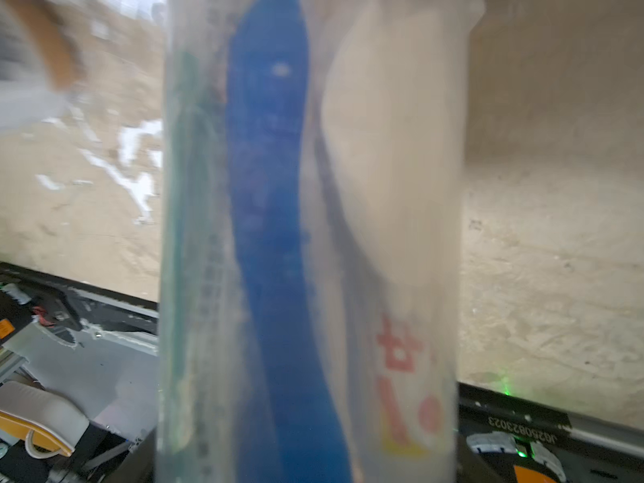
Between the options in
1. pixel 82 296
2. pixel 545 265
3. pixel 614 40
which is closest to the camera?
pixel 614 40

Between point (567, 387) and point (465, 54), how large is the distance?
209 millimetres

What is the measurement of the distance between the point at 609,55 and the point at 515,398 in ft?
0.685

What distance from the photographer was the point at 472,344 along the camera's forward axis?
0.644ft

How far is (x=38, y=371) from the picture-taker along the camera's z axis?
0.592 m

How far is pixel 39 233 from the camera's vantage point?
272 millimetres

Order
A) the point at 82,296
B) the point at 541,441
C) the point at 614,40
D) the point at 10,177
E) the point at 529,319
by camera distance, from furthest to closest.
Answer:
the point at 82,296, the point at 10,177, the point at 541,441, the point at 529,319, the point at 614,40

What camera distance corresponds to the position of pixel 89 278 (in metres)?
0.294

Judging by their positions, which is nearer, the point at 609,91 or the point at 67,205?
the point at 609,91

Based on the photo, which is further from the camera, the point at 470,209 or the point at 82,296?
the point at 82,296

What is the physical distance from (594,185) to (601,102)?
3.3 cm

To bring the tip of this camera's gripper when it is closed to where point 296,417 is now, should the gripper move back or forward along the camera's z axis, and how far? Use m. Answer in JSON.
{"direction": "back", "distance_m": 0.047}

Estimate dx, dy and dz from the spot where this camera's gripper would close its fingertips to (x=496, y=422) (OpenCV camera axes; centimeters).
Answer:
(14.2, 8.1, 12.8)

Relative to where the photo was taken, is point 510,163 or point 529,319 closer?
point 510,163

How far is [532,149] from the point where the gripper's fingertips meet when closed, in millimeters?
134

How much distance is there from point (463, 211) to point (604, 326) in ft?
0.338

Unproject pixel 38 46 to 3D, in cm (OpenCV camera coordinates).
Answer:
(-15.2, -9.7, 13.2)

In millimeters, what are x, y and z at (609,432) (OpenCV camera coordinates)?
(200, 124, 207)

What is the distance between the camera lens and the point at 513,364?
0.648 feet

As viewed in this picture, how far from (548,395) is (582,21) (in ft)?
0.697

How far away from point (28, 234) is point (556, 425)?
52.4cm

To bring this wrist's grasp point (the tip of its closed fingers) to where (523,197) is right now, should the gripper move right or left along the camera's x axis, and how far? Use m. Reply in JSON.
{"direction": "right", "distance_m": 0.102}

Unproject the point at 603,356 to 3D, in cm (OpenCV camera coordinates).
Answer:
(16.5, 6.4, 17.5)

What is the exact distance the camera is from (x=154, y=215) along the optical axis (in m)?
0.209

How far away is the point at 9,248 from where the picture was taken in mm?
311

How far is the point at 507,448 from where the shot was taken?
21.4 cm

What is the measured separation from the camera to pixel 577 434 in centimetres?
21.1
